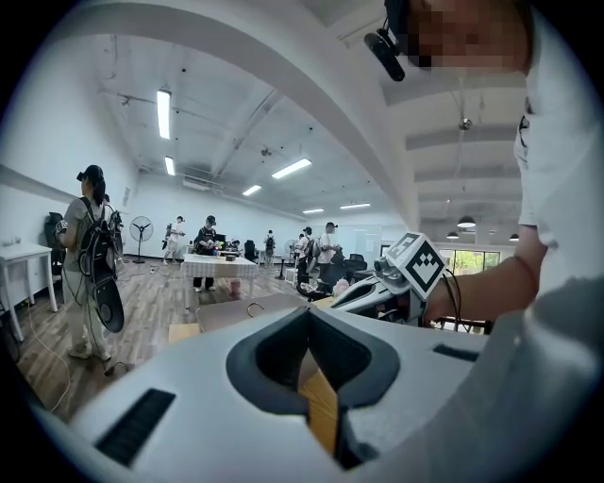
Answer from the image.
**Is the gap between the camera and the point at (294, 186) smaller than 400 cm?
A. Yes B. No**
B

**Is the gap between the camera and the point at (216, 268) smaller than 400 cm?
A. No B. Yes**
B

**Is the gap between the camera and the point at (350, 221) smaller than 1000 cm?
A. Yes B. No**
A

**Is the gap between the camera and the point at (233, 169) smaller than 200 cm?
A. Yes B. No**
B

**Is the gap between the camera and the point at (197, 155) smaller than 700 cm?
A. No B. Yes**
B

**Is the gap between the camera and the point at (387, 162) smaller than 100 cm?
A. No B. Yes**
A

